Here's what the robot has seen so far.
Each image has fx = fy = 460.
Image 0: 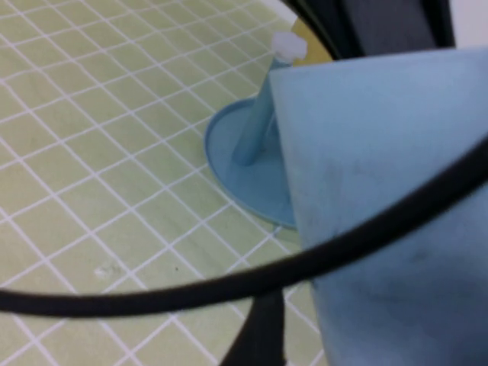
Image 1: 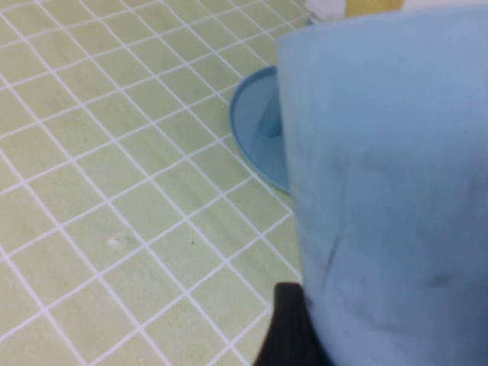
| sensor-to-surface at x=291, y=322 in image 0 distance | 37 centimeters |
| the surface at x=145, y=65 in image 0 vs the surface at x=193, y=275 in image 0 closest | The surface at x=193, y=275 in image 0 |
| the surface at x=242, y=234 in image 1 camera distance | 38 centimeters |
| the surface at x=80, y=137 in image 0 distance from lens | 44 centimeters |
